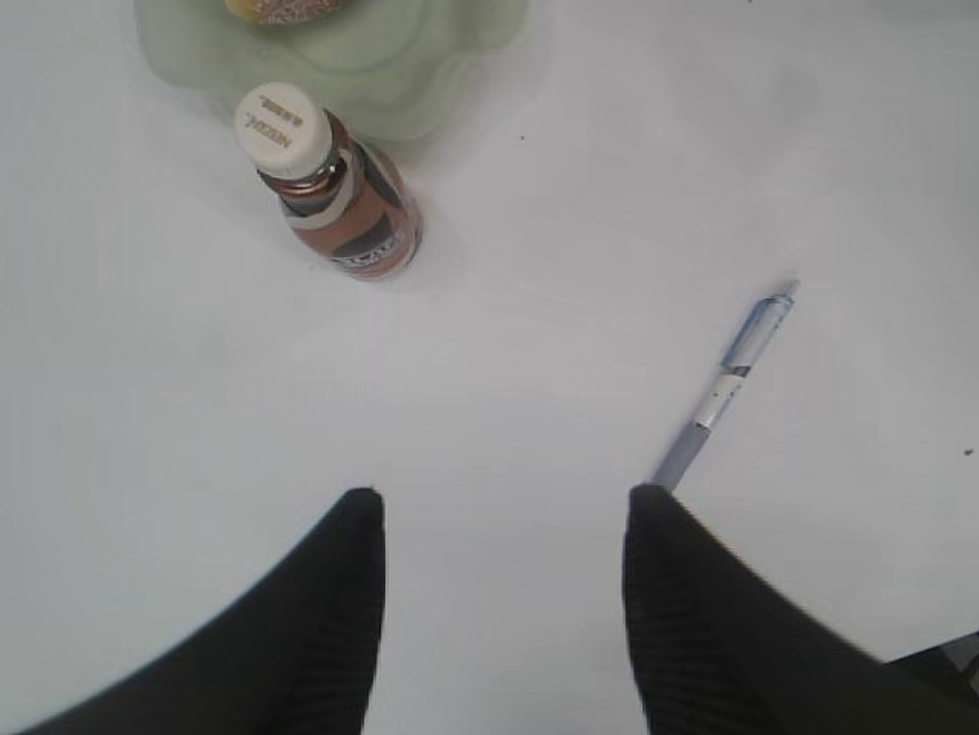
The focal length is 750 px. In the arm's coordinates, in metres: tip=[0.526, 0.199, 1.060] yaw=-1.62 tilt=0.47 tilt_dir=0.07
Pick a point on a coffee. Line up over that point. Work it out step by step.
Coffee: at (338, 201)
Going straight down, the gripper lands at: (529, 454)
Gap right in the picture ≈ -0.077 m
Gap up in the picture ≈ 0.108 m
Picture right, in the arm's axes = (cos(yaw), sin(yaw)) = (cos(-1.62), sin(-1.62)) = (-0.049, -0.999)
Picture up, in the arm's axes = (-sin(yaw), cos(yaw)) = (0.999, -0.049)
Move = gap right × picture right + gap up × picture up = -0.077 × (-0.049, -0.999) + 0.108 × (0.999, -0.049) = (0.112, 0.072) m
Goal = tip + move = (0.526, 0.199) + (0.112, 0.072) = (0.638, 0.271) m
Distance to move = √(0.112² + 0.072²) = 0.133 m
Lined up before moving (within 0.02 m)? 0.133 ≥ 0.02, so no
